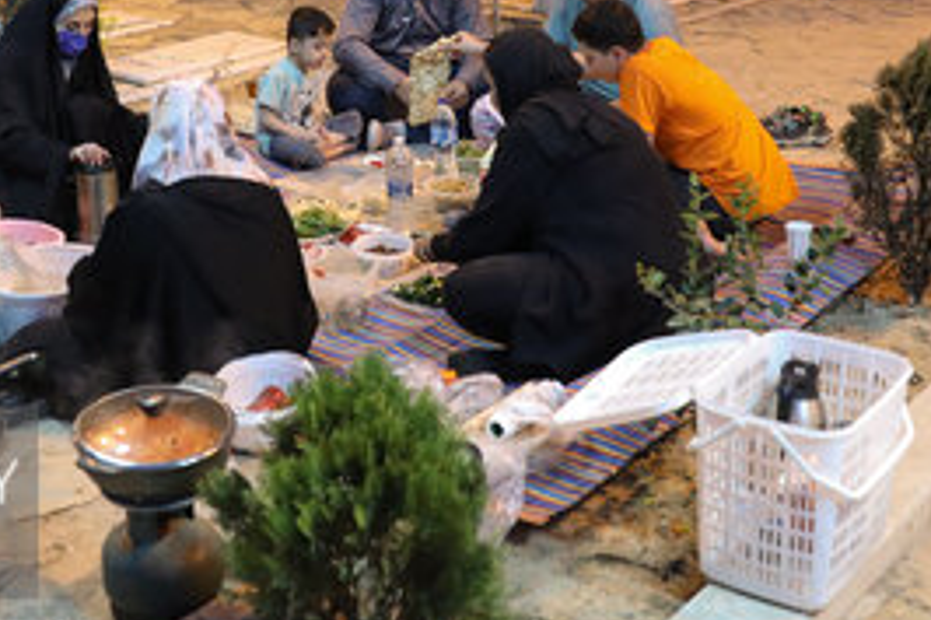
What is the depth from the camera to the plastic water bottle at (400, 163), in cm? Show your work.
Edges: (394, 125), (396, 210)
Actual size parallel to the image plane: about 33.9 cm
Apparent size = sqrt((396 - 394)^2 + (210 - 125)^2) = 85 px
Focal length: about 1640 px
Depth = focal length * actual size / apparent size = 1640 * 33.9 / 85 = 654.1 cm
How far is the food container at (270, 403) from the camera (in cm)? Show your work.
Edges: (259, 354), (259, 454)
Actual size parallel to the image plane: about 27.5 cm
Apparent size = 454 - 354 = 100 px
Depth = focal length * actual size / apparent size = 1640 * 27.5 / 100 = 451.0 cm
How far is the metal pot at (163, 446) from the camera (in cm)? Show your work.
Edges: (72, 436), (234, 436)
Actual size parallel to the image plane: about 35.4 cm
Apparent size = 234 - 72 = 162 px
Depth = focal length * actual size / apparent size = 1640 * 35.4 / 162 = 358.4 cm
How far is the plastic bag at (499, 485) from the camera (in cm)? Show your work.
Edges: (488, 438), (496, 545)
Actual size parallel to the image plane: about 25.9 cm
Apparent size = sqrt((496 - 488)^2 + (545 - 438)^2) = 107 px
Depth = focal length * actual size / apparent size = 1640 * 25.9 / 107 = 397.0 cm
